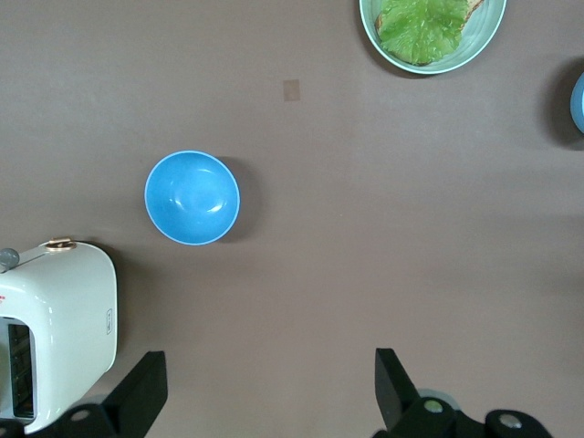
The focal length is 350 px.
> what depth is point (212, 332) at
23.6 inches
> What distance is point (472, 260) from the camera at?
22.4 inches
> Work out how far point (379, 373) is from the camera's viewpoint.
5.6 inches
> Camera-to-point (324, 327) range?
23.5 inches
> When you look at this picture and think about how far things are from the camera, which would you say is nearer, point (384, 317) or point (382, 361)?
point (382, 361)
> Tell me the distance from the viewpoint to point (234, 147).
21.2 inches
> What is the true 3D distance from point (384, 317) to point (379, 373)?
18.6 inches
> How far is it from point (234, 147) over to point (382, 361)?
17.9 inches
